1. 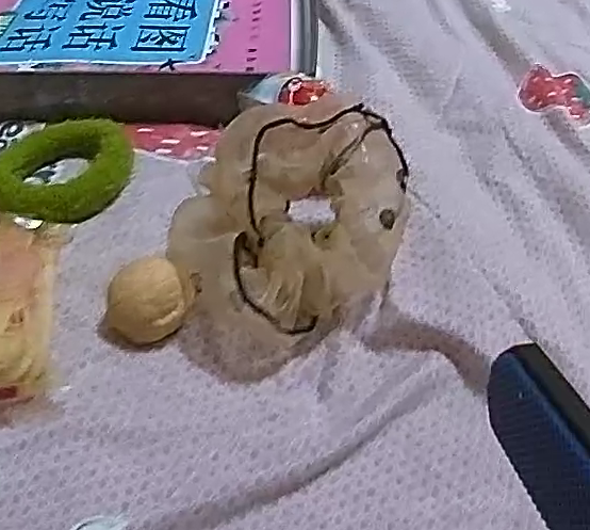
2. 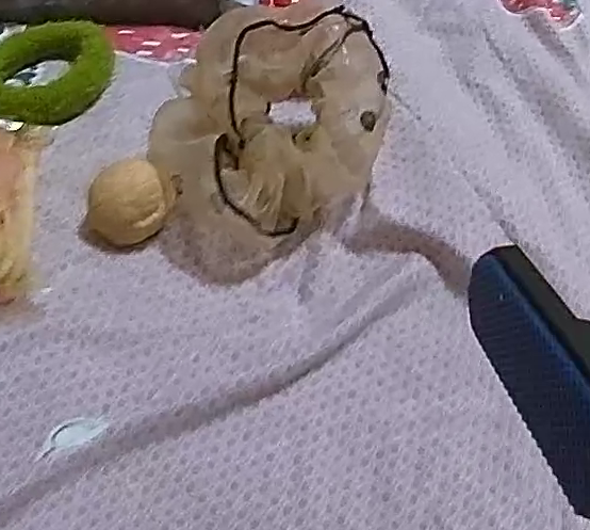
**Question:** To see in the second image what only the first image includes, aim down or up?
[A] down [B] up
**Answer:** [B] up

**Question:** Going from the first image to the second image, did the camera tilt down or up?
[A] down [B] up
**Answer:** [A] down

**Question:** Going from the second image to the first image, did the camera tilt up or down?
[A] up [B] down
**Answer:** [A] up

